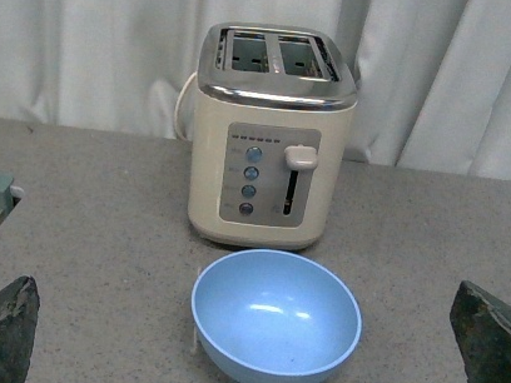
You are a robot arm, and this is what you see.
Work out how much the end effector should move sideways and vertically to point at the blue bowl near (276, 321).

right 6.5cm / down 25.4cm

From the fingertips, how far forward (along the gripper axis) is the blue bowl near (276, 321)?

26.2cm

